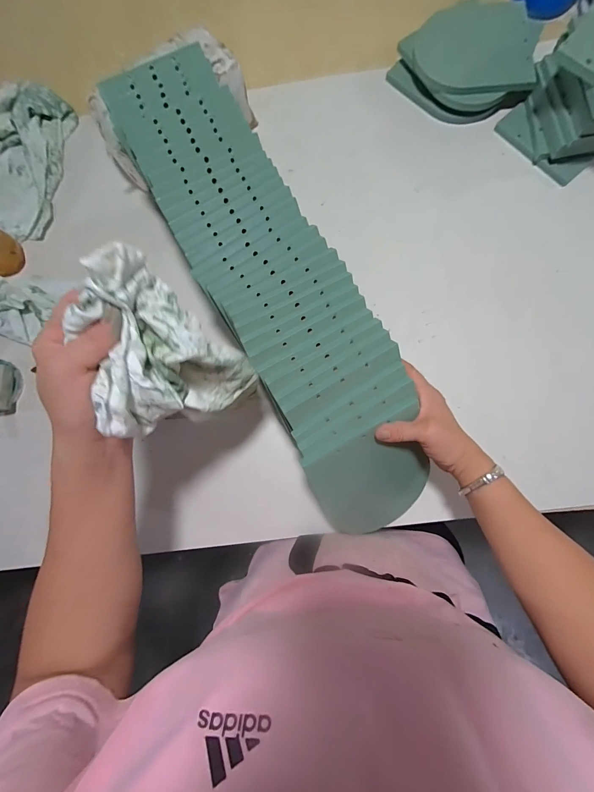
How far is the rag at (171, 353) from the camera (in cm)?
26.6
